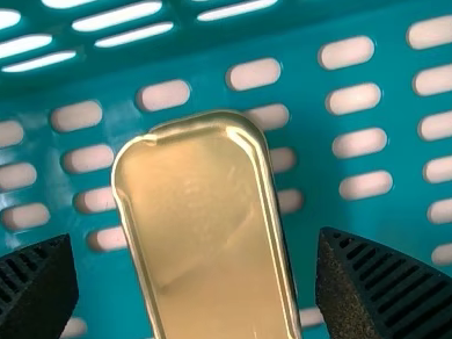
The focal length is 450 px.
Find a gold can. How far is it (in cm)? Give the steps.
Position in the image: (192, 186)
Edges: (137, 269), (283, 240)
Apparent span = sqrt((283 - 137)**2 + (269 - 240)**2) = 149 px
Actual span ~ 5.0 cm
Depth = focal length * actual span / apparent span = 450 * 5.0 / 149 = 15.1 cm
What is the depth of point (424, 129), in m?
0.18
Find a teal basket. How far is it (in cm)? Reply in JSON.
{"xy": [421, 94], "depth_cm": 18.1}
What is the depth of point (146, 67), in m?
0.18
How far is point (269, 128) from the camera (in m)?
0.19
